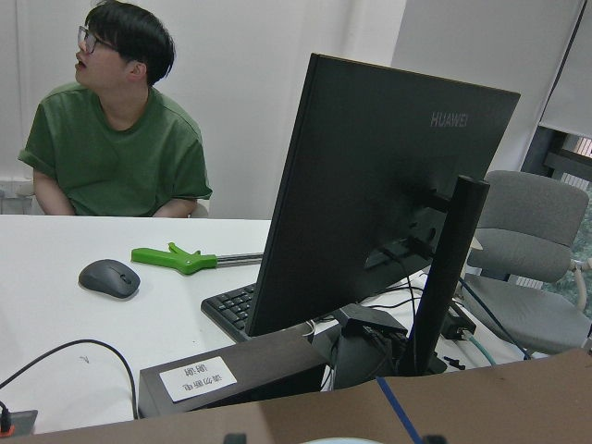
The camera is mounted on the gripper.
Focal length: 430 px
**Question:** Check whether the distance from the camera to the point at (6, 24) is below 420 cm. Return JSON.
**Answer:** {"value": true}

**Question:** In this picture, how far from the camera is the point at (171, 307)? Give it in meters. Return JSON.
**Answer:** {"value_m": 0.74}

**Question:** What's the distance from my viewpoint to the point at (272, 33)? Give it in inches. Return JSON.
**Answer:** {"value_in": 85}

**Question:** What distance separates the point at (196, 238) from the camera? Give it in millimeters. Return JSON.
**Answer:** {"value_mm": 983}

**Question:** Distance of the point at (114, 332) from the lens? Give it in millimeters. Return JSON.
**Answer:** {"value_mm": 654}

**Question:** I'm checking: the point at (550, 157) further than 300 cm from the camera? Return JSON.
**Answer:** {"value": false}

